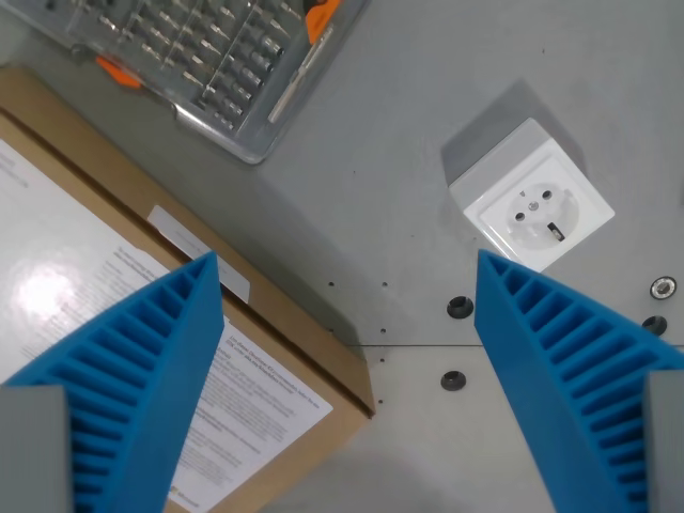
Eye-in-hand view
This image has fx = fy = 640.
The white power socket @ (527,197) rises 0.05 m from the tabletop.
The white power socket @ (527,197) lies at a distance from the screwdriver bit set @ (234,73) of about 0.18 m.
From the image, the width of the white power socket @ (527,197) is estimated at 0.06 m.
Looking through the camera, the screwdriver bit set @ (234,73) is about 0.36 m away.
